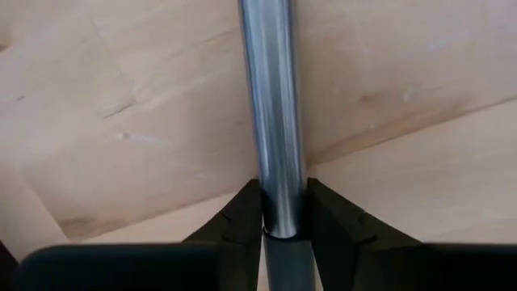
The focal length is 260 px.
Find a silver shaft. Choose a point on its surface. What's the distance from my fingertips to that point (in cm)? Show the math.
Where the fingertips would meet: pixel (284, 194), depth ≈ 11.0 cm
Silver shaft: pixel (266, 14), depth ≈ 7.9 cm
Forward = object depth − fingertip depth = 7.9 − 11.0 = -3.1 cm
Right of the fingertips ≈ -0.8 cm
Down from the fingertips ≈ -6.0 cm
Straight-line distance = √(forward² + right² + down²) = √((-3.1)² + (-0.8)² + (-6.0)²) = 6.8 cm
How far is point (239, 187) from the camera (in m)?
0.107
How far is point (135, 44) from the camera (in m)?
0.092
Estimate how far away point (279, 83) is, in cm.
8.3
